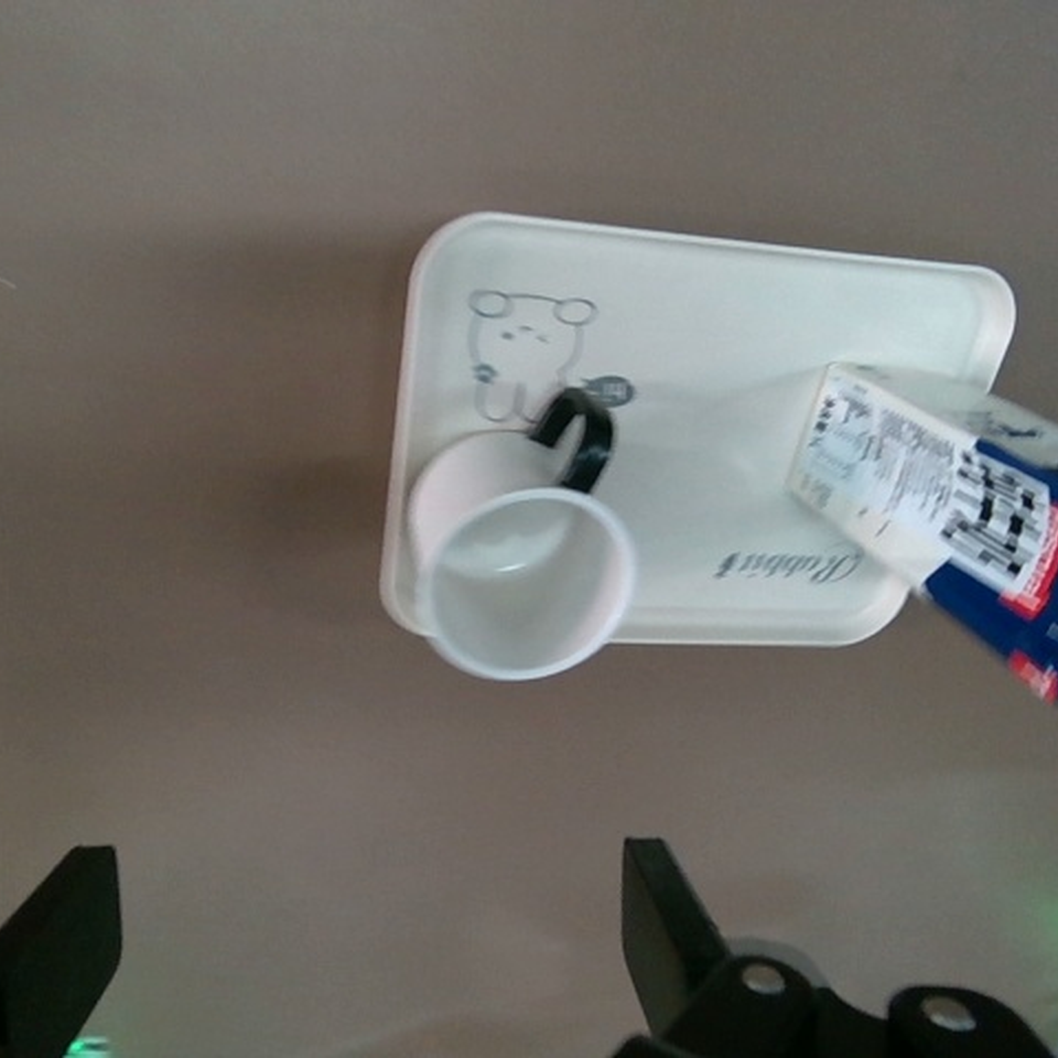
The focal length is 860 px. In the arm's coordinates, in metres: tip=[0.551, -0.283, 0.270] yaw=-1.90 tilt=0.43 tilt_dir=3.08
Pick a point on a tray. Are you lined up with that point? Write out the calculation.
Tray: pixel (704, 340)
Spot straight below the gripper: (335, 391)
Offset right in the picture ≈ 0.181 m
Offset up in the picture ≈ 0.015 m
Picture right, in the arm's axes = (cos(yaw), sin(yaw)) = (cos(-1.90), sin(-1.90)) = (-0.323, -0.946)
Picture up, in the arm's axes = (-sin(yaw), cos(yaw)) = (0.946, -0.323)
Move = offset right * picture right + offset up * picture up = 0.181 * (-0.323, -0.946) + 0.015 * (0.946, -0.323) = (-0.044, -0.176) m
Target = tip + move = (0.551, -0.283) + (-0.044, -0.176) = (0.507, -0.459) m
Distance to move = sqrt((-0.044)^2 + (-0.176)^2) = 0.181 m
Lined up (within 0.02 m)? 0.181 >= 0.02, so no
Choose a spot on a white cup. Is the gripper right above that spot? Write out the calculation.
White cup: pixel (527, 571)
Spot straight below the gripper: (335, 391)
Offset right in the picture ≈ 0.096 m
Offset up in the picture ≈ -0.107 m
Picture right, in the arm's axes = (cos(yaw), sin(yaw)) = (cos(-1.90), sin(-1.90)) = (-0.323, -0.946)
Picture up, in the arm's axes = (-sin(yaw), cos(yaw)) = (0.946, -0.323)
Move = offset right * picture right + offset up * picture up = 0.096 * (-0.323, -0.946) + (-0.107) * (0.946, -0.323) = (-0.132, -0.056) m
Target = tip + move = (0.551, -0.283) + (-0.132, -0.056) = (0.419, -0.339) m
Distance to move = sqrt((-0.132)^2 + (-0.056)^2) = 0.143 m
Lined up (within 0.02 m)? 0.143 >= 0.02, so no
